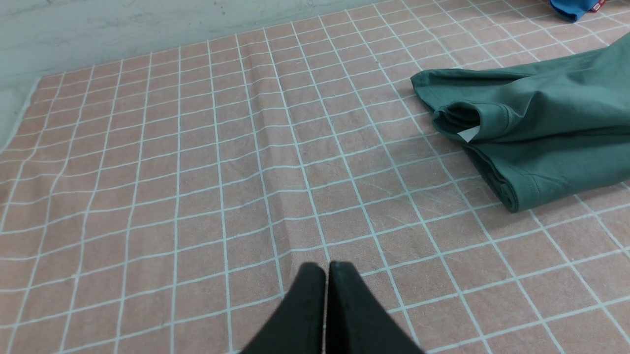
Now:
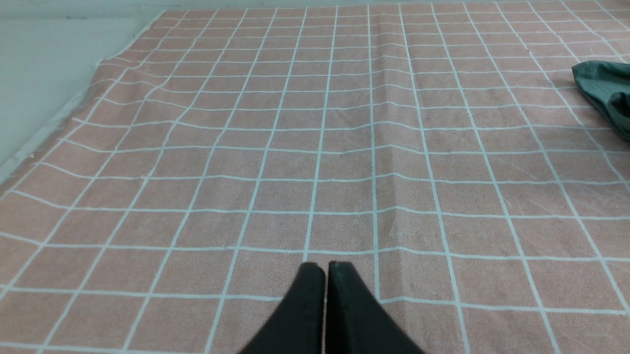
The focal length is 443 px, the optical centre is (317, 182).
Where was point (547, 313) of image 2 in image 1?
[407, 310]
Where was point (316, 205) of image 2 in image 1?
[229, 263]
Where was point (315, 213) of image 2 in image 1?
[229, 271]
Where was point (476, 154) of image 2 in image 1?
[346, 181]
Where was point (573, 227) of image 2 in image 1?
[420, 232]
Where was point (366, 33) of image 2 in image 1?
[240, 68]
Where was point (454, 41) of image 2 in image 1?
[316, 64]
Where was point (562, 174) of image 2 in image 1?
[409, 185]
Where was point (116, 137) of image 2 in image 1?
[36, 240]
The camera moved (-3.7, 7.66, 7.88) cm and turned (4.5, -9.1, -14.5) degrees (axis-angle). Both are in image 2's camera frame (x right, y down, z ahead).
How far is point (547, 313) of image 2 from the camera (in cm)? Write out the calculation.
Same point in image 1: (407, 310)
Lens distortion: small
Corrected for the turn = (407, 310) rotated by (-4.5, 9.1, 14.5) degrees = (444, 384)
Disparity in x = 444 - 547 = -103 px
Pixels from centre = 444 - 317 = 127 px
Depth = (focal length * move right - pixels from centre * move ahead) / disparity = (443 * (-3.7) - 127 * 7.88) / (-103) = (-1639.1 - 1000.76) / (-103) = -2639.86 / (-103) = 25.6 cm
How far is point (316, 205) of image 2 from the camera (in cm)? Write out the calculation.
Same point in image 1: (229, 263)
Lens distortion: small
Corrected for the turn = (229, 263) rotated by (-4.5, 9.1, 14.5) degrees = (277, 281)
Disparity in y = 281 - 205 = 76 px
Pixels from centre = 281 - 182 = 99 px
Depth = (focal length * move down - pixels from centre * move ahead) / disparity = (443 * 7.66 - 99 * 7.88) / 76 = (3393.38 - 780.12) / 76 = 2613.26 / 76 = 34.4 cm
